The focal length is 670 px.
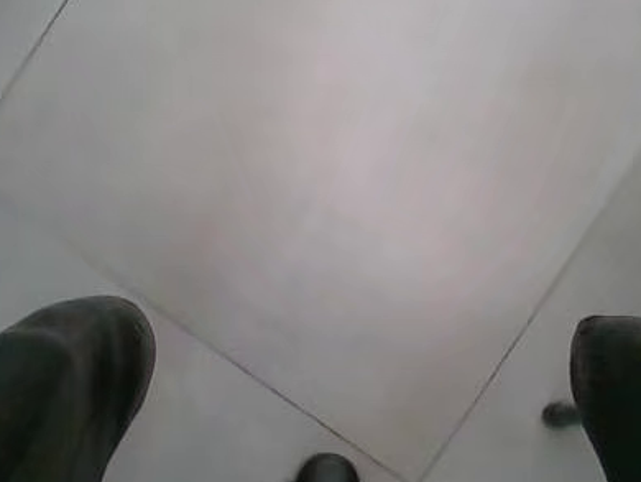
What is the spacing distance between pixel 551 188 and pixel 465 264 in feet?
0.364

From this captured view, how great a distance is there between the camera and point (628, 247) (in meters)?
0.641

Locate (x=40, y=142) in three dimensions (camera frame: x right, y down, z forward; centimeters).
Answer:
(-28.7, -10.1, 68.6)

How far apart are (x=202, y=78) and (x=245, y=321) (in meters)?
0.247

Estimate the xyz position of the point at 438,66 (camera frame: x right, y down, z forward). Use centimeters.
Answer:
(11.5, -17.0, 66.1)

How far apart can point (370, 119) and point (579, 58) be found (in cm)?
21.2

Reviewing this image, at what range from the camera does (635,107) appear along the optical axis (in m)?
0.658

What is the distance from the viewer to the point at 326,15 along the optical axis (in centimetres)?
67.2

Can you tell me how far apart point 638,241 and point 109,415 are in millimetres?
647

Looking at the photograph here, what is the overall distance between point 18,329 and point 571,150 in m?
0.647

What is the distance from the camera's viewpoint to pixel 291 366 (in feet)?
2.124

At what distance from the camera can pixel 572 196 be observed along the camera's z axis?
25.51 inches

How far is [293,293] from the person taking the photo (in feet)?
2.143

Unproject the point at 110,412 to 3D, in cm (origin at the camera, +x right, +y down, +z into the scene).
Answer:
(-2.8, 2.3, 8.8)

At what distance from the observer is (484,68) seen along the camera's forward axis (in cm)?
65.9

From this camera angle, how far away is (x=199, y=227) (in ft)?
2.178

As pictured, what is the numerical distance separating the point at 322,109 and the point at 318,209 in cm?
9.9

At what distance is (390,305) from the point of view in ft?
2.115
